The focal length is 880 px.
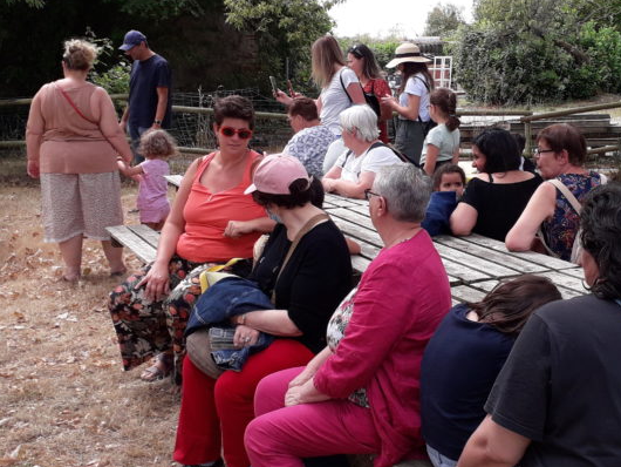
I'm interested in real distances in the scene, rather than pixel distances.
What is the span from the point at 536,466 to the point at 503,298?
0.56 m

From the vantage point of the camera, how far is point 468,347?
2.49 m

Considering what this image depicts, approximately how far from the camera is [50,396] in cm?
499

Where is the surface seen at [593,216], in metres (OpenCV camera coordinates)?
(0.69, -0.04, 2.08)

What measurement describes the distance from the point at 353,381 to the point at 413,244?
0.47 m

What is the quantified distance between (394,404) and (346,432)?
20cm

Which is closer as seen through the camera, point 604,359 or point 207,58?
point 604,359

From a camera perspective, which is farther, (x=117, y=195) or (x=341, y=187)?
(x=117, y=195)

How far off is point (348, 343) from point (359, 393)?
0.82ft

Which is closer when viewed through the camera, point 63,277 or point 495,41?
point 63,277

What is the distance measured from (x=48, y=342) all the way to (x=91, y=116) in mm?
1744

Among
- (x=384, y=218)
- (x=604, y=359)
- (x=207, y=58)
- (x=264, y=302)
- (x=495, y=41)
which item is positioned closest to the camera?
(x=604, y=359)

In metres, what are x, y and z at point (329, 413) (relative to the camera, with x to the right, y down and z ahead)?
(0.07, 0.59, 2.94)

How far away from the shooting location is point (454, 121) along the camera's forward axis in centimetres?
646

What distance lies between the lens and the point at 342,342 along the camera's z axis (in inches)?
110

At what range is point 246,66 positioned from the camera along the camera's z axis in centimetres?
1853

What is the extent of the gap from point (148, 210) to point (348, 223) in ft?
7.12

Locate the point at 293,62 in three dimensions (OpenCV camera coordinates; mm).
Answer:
(-362, -3694, 18988)

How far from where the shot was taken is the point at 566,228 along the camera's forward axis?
4217 mm

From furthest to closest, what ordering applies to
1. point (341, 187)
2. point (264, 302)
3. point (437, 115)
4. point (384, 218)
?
point (437, 115) → point (341, 187) → point (264, 302) → point (384, 218)

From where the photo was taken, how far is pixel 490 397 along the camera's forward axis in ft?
7.00

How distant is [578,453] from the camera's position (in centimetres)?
200

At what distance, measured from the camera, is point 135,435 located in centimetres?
444
